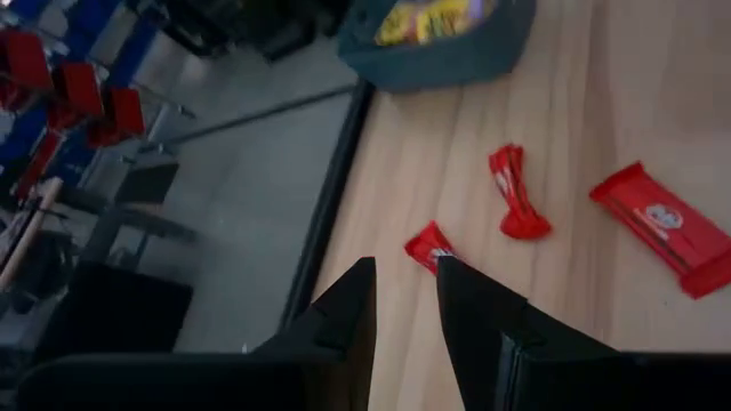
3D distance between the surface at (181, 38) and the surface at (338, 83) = 2.233 m
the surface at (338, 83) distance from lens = 2.128 m
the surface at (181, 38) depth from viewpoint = 3.435 m
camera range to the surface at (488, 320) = 0.068 m
